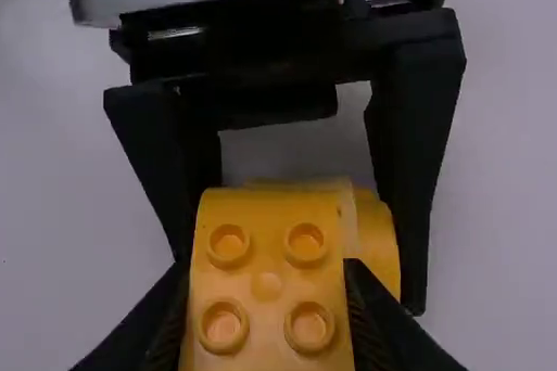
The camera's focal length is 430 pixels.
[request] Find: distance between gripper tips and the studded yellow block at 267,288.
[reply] Approx. 1.0 centimetres
